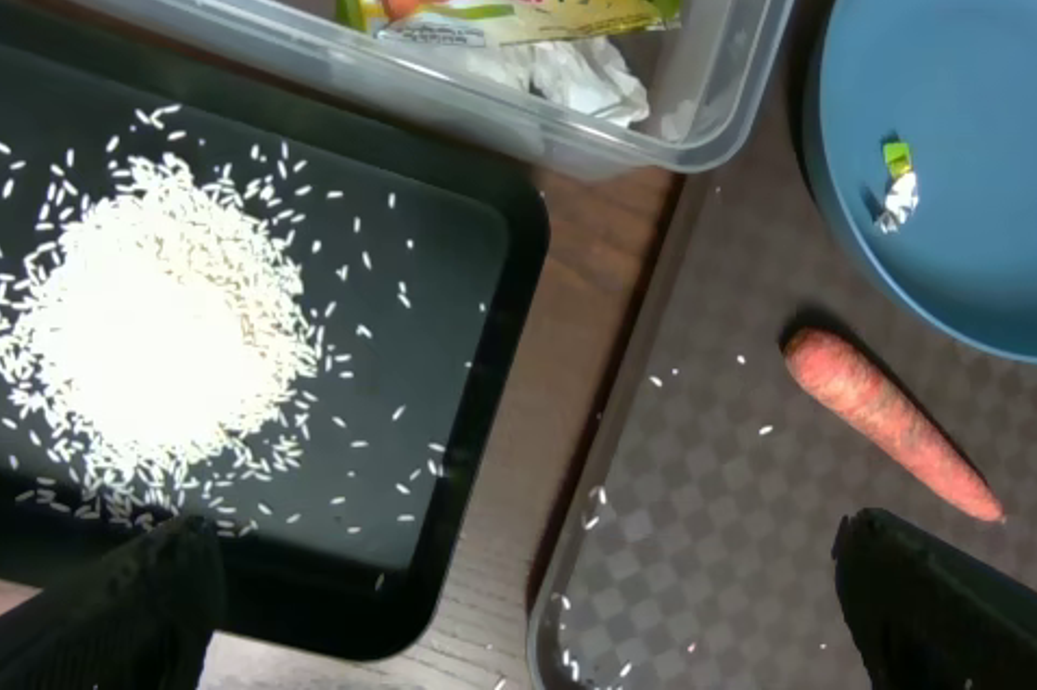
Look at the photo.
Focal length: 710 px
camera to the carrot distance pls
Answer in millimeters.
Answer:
289
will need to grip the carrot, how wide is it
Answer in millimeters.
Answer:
23
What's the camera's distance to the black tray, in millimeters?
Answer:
269
